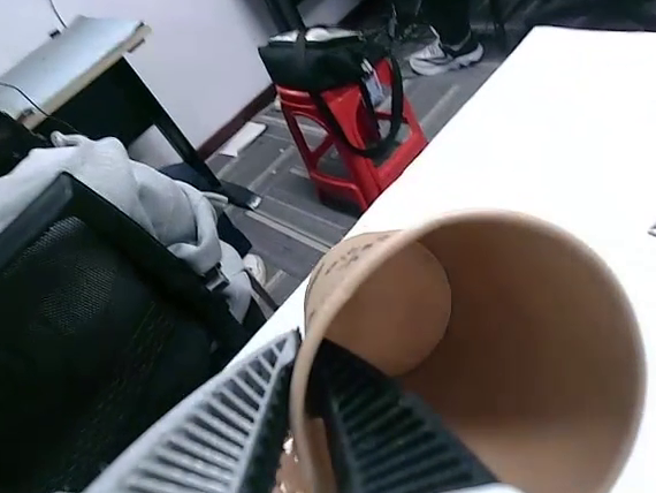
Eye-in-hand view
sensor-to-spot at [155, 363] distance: 71 cm
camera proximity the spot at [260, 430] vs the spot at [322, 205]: the spot at [260, 430]
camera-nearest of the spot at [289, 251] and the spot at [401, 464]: the spot at [401, 464]
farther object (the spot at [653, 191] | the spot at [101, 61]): the spot at [101, 61]
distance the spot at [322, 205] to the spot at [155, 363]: 110 cm
